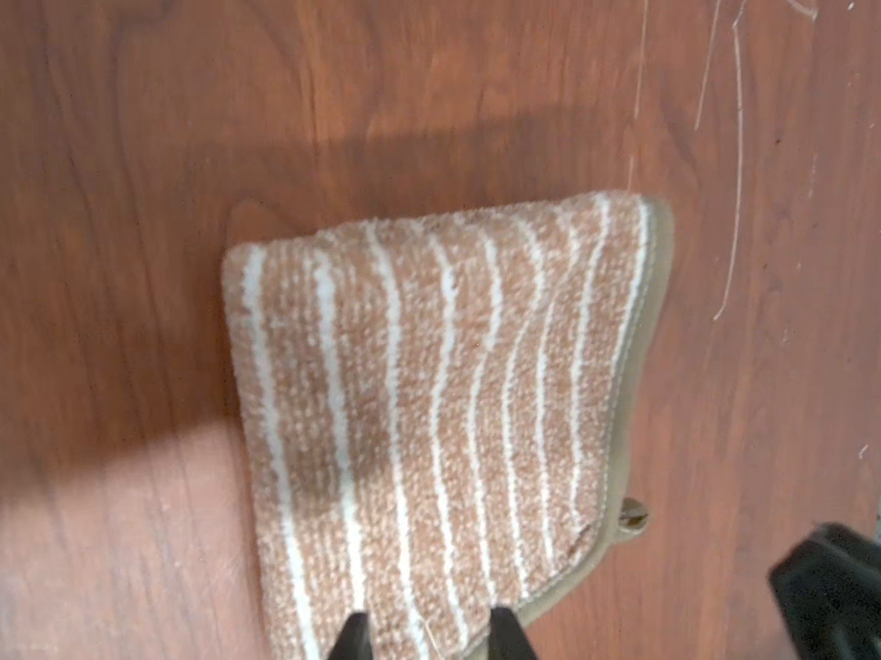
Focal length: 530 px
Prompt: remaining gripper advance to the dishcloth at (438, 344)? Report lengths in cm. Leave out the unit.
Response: 5.9

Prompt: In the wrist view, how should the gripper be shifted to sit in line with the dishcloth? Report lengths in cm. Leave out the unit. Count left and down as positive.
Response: [-0.1, -2.1]

